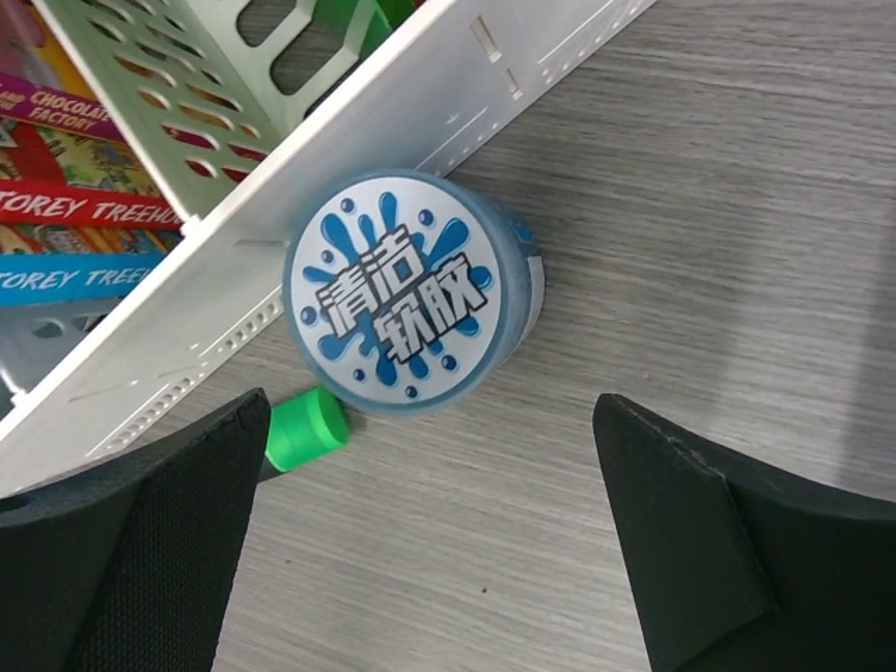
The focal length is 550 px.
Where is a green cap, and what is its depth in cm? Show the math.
Pixel: (305, 429)
Endpoints: (290, 401), (316, 458)
Size in the image = √((316 − 290)² + (458 − 401)²) = 63 px
Actual size ≈ 2.5 cm
Depth = focal length × actual size ÷ size in the image = 550 × 2.5 ÷ 63 = 21.8 cm
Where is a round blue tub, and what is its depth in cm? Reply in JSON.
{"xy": [413, 294], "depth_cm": 14.1}
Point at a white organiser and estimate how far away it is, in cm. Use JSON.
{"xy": [266, 199], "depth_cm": 13.5}
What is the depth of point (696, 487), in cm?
9.4
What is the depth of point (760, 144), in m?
0.17
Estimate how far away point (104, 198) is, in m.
0.15
